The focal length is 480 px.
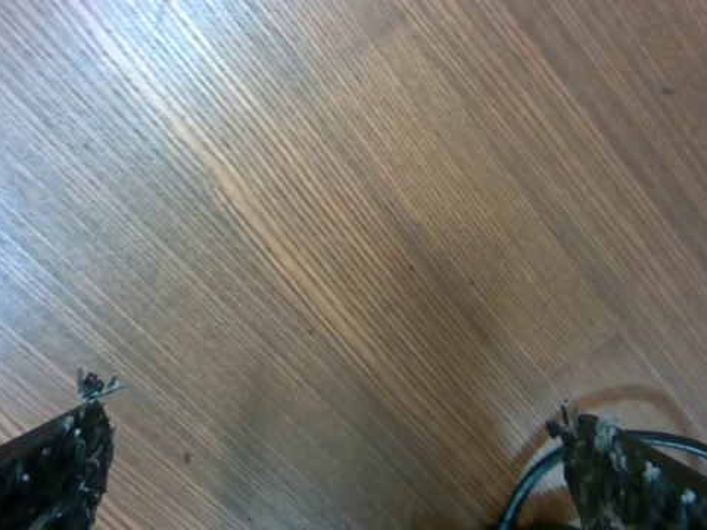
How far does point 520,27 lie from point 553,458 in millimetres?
190

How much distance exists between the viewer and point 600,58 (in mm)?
193

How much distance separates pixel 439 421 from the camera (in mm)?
213

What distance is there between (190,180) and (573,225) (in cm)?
15.9

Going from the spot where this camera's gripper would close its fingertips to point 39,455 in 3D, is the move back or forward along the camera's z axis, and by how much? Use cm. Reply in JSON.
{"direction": "back", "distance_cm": 2.2}

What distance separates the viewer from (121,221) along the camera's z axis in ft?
0.597

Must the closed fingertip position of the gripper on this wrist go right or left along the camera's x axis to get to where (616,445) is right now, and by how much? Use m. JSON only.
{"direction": "right", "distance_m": 0.048}

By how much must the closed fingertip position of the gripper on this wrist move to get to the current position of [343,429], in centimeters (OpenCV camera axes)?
(-0.2, 3.8, 11.3)

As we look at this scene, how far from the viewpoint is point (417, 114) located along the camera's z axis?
0.189 meters

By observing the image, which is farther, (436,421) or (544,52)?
(436,421)

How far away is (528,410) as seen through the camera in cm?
21.8

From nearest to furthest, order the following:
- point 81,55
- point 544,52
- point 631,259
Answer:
point 81,55, point 544,52, point 631,259

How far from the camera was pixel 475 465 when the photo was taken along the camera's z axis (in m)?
0.219

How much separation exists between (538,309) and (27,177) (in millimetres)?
212

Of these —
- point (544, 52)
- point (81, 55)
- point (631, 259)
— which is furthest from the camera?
point (631, 259)

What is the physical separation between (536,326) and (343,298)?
87 mm

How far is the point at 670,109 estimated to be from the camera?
20.1 cm

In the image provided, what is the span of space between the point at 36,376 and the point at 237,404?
0.081 m

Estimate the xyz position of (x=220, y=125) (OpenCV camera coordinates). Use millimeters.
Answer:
(-51, -53, 180)

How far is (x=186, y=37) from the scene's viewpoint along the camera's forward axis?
0.174 metres

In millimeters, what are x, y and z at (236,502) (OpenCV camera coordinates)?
(-52, 105, 208)

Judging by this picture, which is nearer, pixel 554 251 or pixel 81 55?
pixel 81 55

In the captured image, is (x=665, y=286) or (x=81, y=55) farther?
(x=665, y=286)

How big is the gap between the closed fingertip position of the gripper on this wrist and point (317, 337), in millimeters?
105

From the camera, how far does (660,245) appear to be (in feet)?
0.693

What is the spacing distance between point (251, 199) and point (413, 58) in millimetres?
83

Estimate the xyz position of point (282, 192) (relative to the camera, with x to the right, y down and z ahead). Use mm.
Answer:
(-28, -29, 187)
